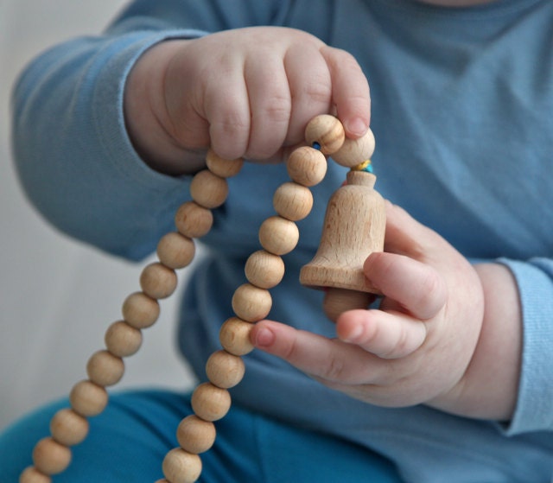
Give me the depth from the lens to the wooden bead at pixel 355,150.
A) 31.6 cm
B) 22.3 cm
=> A)
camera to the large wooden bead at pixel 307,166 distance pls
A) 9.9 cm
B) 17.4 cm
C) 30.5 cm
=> C)
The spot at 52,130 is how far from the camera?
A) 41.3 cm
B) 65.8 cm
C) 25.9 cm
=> A)
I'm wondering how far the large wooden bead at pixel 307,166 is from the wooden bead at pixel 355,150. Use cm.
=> 1.8 cm
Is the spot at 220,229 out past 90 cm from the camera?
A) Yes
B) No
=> B)
